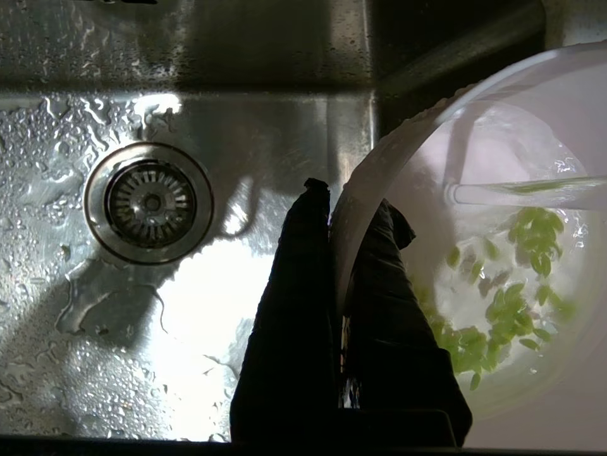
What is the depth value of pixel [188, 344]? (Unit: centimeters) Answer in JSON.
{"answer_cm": 41.6}

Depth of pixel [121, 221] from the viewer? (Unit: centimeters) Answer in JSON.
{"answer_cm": 38.7}

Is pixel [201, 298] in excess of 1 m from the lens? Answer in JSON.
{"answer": false}

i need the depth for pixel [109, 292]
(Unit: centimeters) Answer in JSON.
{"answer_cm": 39.1}

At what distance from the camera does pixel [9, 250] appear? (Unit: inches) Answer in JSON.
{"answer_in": 14.3}

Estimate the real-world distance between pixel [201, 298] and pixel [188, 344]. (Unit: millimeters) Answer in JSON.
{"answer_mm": 50}

